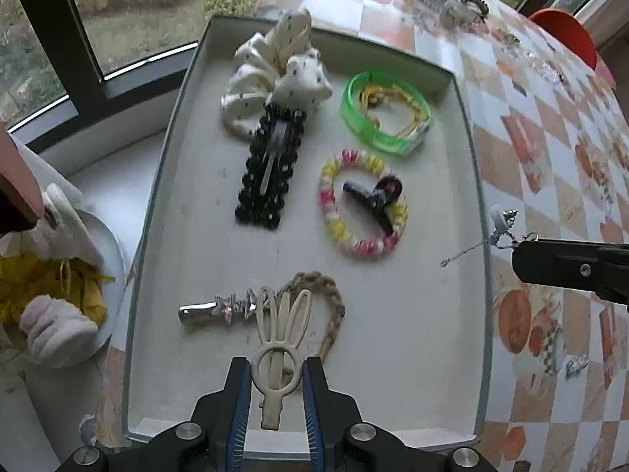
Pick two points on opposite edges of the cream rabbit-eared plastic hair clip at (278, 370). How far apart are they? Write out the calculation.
Actual size ≈ 5.5 cm
Edges: (274, 429), (285, 291)
Size in pixels = √((285 - 274)² + (429 - 291)²) = 138 px
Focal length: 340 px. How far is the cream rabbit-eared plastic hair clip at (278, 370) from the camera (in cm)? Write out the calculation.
Distance = focal length × actual size / size in pixels = 340 × 5.5 / 138 = 13.6 cm
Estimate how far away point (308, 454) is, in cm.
15.9
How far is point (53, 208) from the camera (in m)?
0.499
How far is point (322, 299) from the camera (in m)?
0.201
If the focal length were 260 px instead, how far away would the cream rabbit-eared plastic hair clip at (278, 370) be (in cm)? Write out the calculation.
Distance = focal length × actual size / size in pixels = 260 × 5.5 / 138 = 10.4 cm
